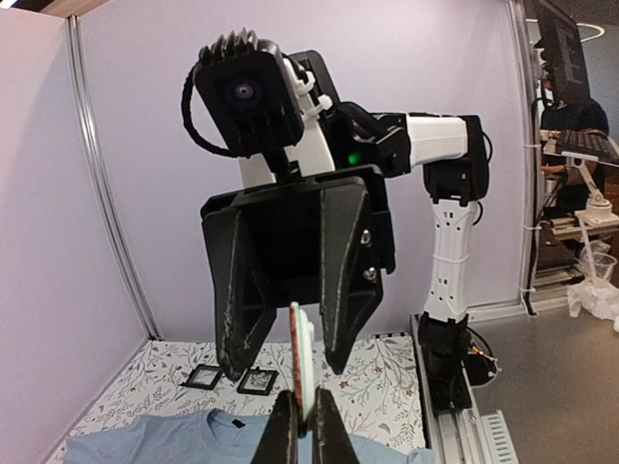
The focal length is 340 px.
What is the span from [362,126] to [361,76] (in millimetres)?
433

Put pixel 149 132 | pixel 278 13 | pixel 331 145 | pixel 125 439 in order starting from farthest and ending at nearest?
pixel 149 132
pixel 278 13
pixel 125 439
pixel 331 145

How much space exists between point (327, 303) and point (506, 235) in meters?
0.714

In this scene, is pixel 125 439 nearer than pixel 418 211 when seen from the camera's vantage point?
Yes

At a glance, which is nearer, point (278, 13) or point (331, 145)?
point (331, 145)

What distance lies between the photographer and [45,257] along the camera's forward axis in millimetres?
592

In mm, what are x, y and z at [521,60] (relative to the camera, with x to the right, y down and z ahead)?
(434, -348, 541)

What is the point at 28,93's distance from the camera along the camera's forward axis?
54.5cm

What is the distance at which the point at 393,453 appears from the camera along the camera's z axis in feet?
1.430

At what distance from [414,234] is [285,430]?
697 mm

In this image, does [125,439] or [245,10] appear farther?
[245,10]

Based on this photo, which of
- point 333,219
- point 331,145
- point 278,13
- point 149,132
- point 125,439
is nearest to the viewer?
point 333,219

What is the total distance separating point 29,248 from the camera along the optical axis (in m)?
0.551

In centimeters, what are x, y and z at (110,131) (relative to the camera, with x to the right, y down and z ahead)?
(-50.9, -25.8, 74.4)

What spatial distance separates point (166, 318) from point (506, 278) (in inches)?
36.05

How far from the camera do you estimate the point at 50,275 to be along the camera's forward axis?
0.598 metres

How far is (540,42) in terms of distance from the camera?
508 millimetres

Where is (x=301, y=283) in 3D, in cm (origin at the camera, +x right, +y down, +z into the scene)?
(-0.5, 2.8, 18.3)

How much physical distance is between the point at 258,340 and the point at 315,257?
55 millimetres

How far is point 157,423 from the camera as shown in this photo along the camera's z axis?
55.3 centimetres

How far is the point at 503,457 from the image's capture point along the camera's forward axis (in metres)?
0.372

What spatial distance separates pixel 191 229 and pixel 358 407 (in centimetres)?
55.3

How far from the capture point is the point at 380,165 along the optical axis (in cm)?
26.2
